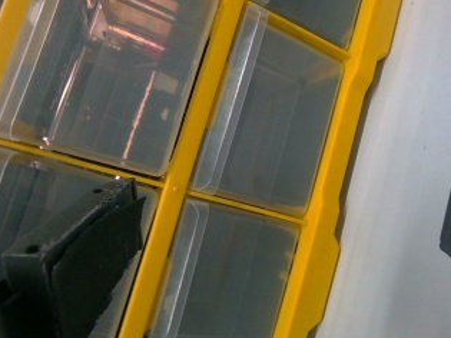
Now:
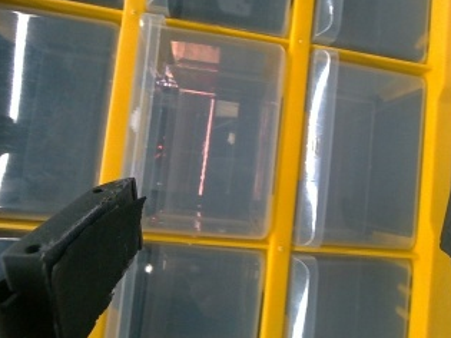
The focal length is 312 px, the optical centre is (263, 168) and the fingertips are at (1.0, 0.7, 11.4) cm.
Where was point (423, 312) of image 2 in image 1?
[300, 275]
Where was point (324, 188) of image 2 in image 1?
[229, 137]
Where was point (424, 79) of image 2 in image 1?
[343, 65]
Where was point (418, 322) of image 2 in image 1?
[294, 284]
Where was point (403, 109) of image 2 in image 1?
[321, 92]
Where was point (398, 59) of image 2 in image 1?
[324, 39]
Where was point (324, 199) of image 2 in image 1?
[227, 148]
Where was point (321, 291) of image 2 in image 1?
[207, 239]
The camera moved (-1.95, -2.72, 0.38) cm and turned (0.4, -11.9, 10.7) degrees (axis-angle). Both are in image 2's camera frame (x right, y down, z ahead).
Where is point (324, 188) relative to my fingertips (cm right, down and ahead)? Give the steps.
Same point in image 1: (229, 137)
Lens distortion: small
Without the rotation = (229, 137) rotated by (-0.4, 11.9, -10.7) degrees = (289, 140)
Disparity in y = 140 - 188 = -48 px
Pixels from centre = 140 - 168 = -28 px
Depth = (focal length * move down - pixels from centre * move ahead) / disparity = (312 * (-2.72) - (-28) * 0.38) / (-48) = (-848.64 - (-10.64)) / (-48) = -838 / (-48) = 17.5 cm
Right of the camera = (x - centre x) * depth / focal length = (324 - 263) * 17.5 / 312 = 3.4 cm
Down from the camera = (y - centre y) * depth / focal length = (188 - 168) * 17.5 / 312 = 1.1 cm
From the fingertips = (right, down, depth) - fingertips = (3.4, 1.1, 17.5) - (1.0, 0.7, 11.4) = (2.4, 0.4, 6.1) cm
Between the fingers? no
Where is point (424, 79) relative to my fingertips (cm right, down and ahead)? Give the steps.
Same point in image 1: (343, 65)
Lens distortion: small
Without the rotation = (343, 65) rotated by (-0.4, 11.9, -10.7) degrees = (394, 40)
Disparity in y = 40 - 79 = -39 px
Pixels from centre = 40 - 168 = -128 px
Depth = (focal length * move down - pixels from centre * move ahead) / disparity = (312 * (-2.72) - (-128) * 0.38) / (-39) = (-848.64 - (-48.64)) / (-39) = -800 / (-39) = 20.5 cm
Right of the camera = (x - centre x) * depth / focal length = (424 - 263) * 20.5 / 312 = 10.6 cm
Down from the camera = (y - centre y) * depth / focal length = (79 - 168) * 20.5 / 312 = -5.8 cm
From the fingertips = (right, down, depth) - fingertips = (10.6, -5.8, 20.5) - (1.0, 0.7, 11.4) = (9.6, -6.5, 9.1) cm
Between the fingers? no
